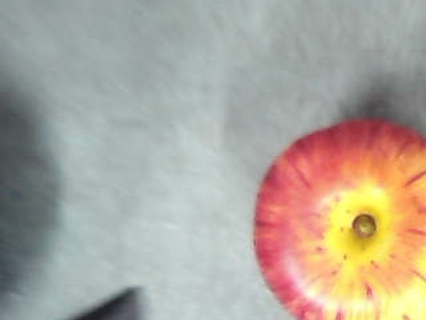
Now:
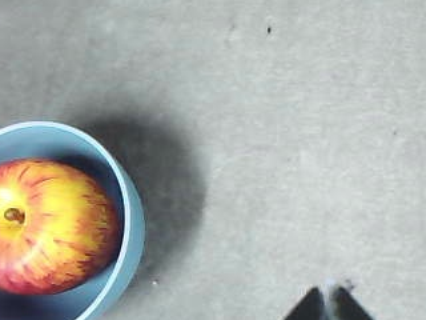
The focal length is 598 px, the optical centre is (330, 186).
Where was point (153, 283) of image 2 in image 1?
[11, 295]
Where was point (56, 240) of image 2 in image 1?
out of view
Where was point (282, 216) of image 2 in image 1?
[158, 217]
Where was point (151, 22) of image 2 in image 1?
out of view
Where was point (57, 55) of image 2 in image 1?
out of view
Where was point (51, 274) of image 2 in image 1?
out of view
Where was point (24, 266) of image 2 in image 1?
out of view
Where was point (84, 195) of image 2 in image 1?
out of view
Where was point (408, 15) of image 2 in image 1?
out of view
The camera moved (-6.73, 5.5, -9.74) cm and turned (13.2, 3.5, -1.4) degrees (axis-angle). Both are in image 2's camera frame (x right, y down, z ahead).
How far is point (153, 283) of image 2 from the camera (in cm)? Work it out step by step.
Same point in image 1: (11, 295)
Lens distortion: small
Corrected for the turn = (11, 295) rotated by (-13.2, -3.5, 1.4) degrees = (-68, 444)
Shift in x = -68 - 153 = -221 px
Pixels from centre = -68 - 330 = -398 px
Depth = (focal length · move right - pixels from centre · move ahead) / shift = (598 · (-6.73) - (-398) · (-9.74)) / (-221) = (-4024.54 - 3876.52) / (-221) = -7901.06 / (-221) = 35.8 cm
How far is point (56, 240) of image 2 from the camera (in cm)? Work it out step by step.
Same point in image 1: out of view, so can't triangulate
Depth by eye ≈ 30.6 cm
